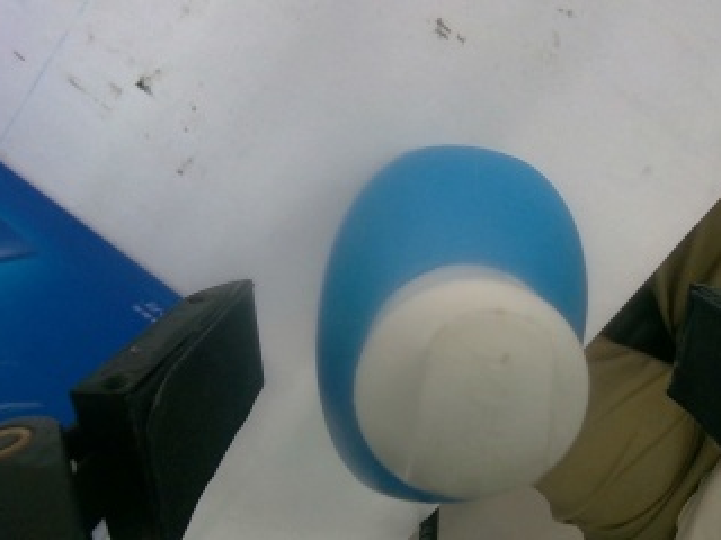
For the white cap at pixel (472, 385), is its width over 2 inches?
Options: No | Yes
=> No
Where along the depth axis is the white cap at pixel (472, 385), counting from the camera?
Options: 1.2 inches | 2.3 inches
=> 2.3 inches
